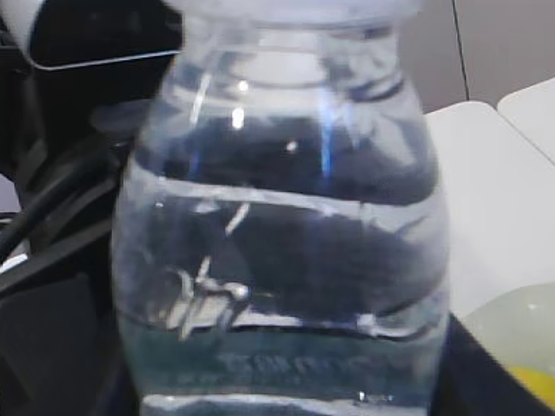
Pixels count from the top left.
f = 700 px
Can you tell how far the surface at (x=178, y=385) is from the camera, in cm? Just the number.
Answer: 8.4
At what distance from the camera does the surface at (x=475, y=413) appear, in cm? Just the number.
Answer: 8.1
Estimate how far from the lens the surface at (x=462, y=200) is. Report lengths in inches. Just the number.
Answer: 27.8
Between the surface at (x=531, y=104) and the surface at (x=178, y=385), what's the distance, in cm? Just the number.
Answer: 80.2
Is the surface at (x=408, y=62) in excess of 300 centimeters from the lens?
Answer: no
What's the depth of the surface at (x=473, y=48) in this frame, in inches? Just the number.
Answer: 56.3
